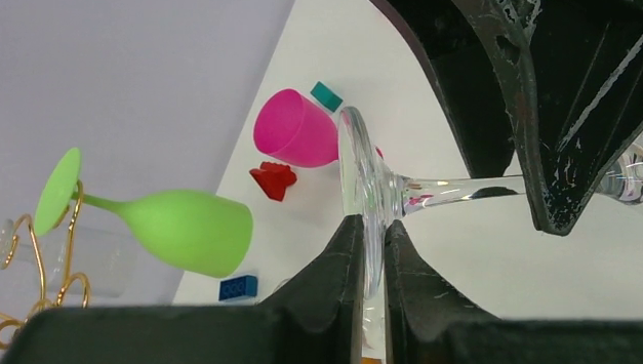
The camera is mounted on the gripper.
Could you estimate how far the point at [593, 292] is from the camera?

I'd estimate 39.5 cm.

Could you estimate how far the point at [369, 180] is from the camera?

I'd estimate 14.0 cm.

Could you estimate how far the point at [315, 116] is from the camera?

I'd estimate 51.4 cm.

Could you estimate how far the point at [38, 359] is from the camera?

I'd estimate 3.4 cm.

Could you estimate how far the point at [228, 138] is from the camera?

I'd estimate 87.0 cm.

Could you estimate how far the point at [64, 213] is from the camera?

I'd estimate 36.1 cm.

